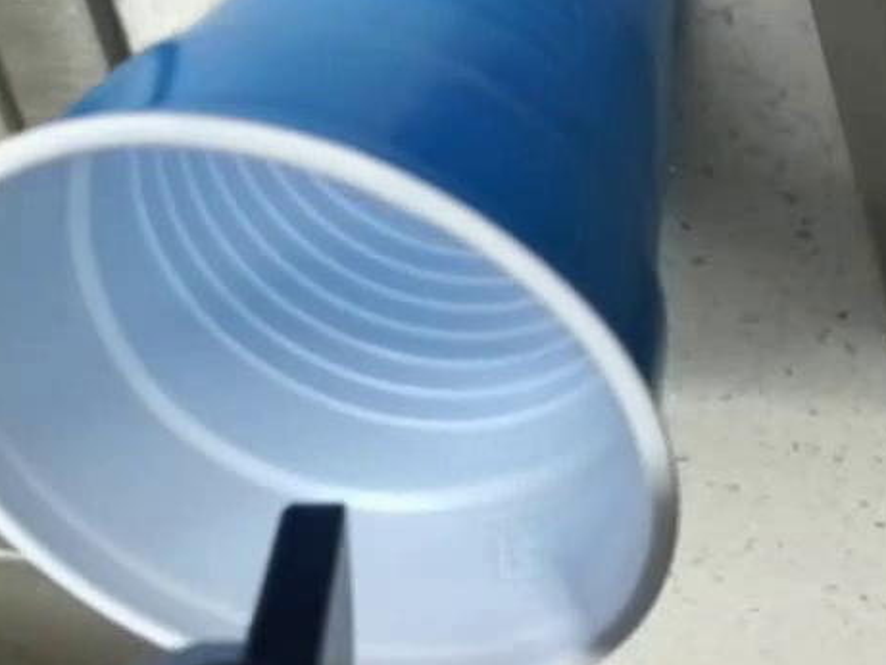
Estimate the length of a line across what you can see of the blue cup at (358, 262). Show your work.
Actual size ≈ 8.4 cm
Edge pixels: (189, 31), (628, 631)
Size in the image = sqrt((628 - 189)^2 + (631 - 31)^2) = 743 px
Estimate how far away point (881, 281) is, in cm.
26.6
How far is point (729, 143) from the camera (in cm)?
25.4
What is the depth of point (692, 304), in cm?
28.2
